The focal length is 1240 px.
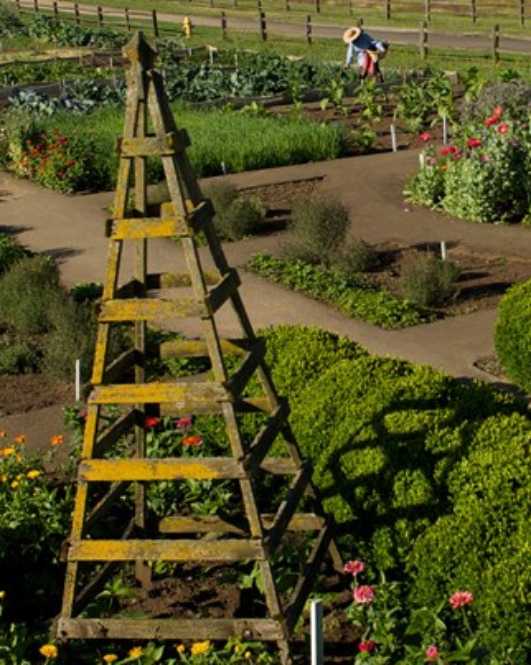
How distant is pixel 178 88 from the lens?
68.3ft

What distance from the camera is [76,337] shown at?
8902mm

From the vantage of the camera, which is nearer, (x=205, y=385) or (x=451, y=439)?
(x=205, y=385)

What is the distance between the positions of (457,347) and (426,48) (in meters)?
18.1

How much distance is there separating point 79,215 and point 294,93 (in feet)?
21.1

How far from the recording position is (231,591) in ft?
18.7

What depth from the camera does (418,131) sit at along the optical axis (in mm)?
17666

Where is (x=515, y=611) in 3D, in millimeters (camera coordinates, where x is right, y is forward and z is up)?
(968, 5010, -1079)

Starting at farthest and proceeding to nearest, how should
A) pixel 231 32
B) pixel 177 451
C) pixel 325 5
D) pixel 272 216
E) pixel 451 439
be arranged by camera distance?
pixel 325 5
pixel 231 32
pixel 272 216
pixel 177 451
pixel 451 439

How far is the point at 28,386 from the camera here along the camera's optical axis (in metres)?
8.74

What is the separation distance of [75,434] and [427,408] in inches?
84.7

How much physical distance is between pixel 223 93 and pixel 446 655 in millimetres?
16775

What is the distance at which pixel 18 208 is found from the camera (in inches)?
579

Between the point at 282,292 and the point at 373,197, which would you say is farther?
the point at 373,197

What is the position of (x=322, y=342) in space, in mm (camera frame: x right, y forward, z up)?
(326, 7216, -54)

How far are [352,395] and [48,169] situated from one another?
33.0 feet

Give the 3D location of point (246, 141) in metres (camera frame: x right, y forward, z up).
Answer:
(-0.24, 16.13, 2.51)

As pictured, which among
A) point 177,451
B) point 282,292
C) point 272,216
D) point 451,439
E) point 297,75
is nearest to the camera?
point 451,439

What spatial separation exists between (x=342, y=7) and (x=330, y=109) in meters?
21.3

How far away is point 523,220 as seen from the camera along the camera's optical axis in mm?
12814

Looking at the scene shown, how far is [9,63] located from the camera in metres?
26.6

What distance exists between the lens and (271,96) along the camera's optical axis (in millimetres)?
20669

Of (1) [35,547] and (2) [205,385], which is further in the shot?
(1) [35,547]
